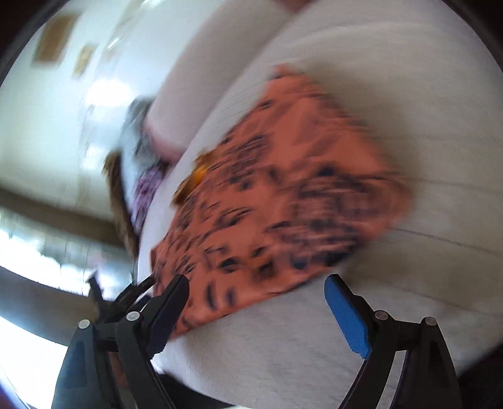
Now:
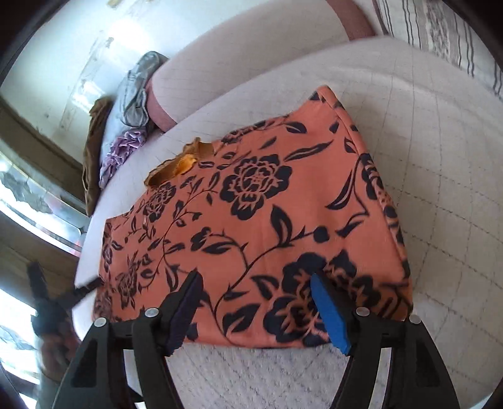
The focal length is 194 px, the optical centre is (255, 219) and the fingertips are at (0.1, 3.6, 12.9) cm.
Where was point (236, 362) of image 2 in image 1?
[273, 316]
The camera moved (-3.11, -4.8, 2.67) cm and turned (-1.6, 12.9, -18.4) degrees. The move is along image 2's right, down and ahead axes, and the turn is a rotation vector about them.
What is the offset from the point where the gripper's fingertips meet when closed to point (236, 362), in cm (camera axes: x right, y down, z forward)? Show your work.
Match in image 1: (273, 316)
Lens distortion: too large to triangulate
Depth ~ 14.6 cm
Right of the camera ~ -1.7 cm
Down from the camera ~ 13.4 cm
From the fingertips = (right, down, depth) - fingertips = (-1.7, 13.4, 14.6) - (0.1, 3.6, 12.9) = (-1.8, 9.8, 1.7) cm
If I closed now, would that point be between the fingertips? no
